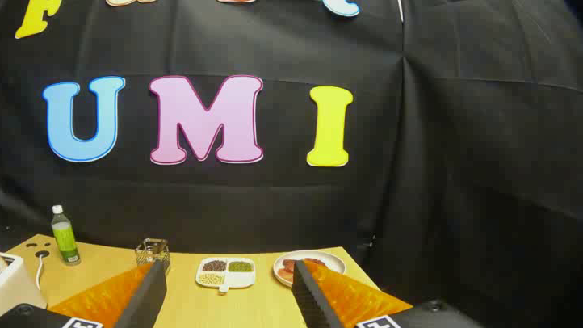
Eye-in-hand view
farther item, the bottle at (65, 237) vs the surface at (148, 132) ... the surface at (148, 132)
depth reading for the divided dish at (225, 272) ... 25 inches
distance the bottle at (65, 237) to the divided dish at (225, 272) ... 19 inches
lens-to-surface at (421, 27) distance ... 35 inches
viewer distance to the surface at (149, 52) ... 27 inches
